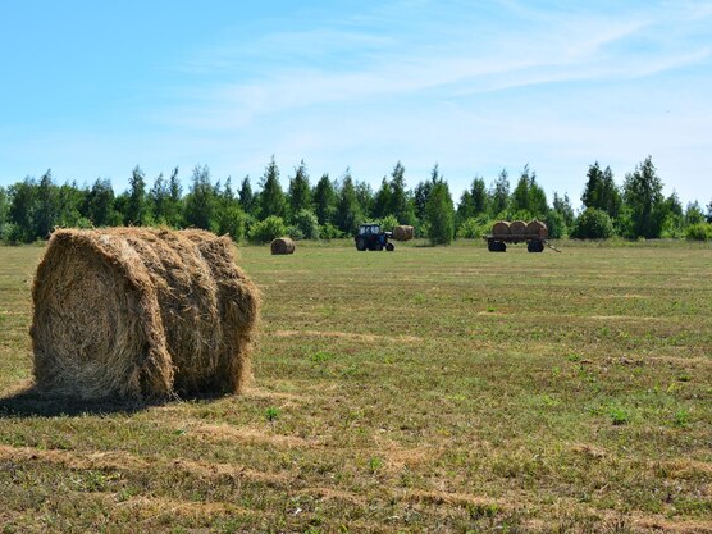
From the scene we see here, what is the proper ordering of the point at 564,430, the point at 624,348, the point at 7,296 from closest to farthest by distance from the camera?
the point at 564,430, the point at 624,348, the point at 7,296

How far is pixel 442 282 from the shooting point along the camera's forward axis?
35161 mm

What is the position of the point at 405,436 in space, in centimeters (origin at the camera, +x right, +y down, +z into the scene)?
(57, 195, 1011)

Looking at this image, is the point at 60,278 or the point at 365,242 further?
the point at 365,242

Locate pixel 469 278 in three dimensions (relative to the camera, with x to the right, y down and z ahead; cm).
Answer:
(486, 49, 3763)

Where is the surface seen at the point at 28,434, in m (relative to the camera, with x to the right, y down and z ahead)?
(-3.66, 1.88, 9.81)

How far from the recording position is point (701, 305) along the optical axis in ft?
83.0

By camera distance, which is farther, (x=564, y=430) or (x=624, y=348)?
(x=624, y=348)

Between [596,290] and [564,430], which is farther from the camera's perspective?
[596,290]

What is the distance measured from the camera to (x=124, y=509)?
760 cm

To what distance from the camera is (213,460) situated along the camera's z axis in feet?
29.5

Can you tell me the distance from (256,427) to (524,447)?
10.4 feet

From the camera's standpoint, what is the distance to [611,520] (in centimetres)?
739

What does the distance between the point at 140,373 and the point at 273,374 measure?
3.11 m

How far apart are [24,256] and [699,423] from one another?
195 ft

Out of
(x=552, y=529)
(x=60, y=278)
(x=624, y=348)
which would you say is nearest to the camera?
(x=552, y=529)

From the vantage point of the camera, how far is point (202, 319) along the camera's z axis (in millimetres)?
12411

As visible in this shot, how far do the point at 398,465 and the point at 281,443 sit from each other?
1.50 m

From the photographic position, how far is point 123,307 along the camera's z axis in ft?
38.6

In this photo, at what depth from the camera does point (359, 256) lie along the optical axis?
63032 millimetres

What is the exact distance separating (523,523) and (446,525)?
645 mm

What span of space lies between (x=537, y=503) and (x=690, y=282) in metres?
30.0

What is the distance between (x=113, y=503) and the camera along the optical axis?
304 inches
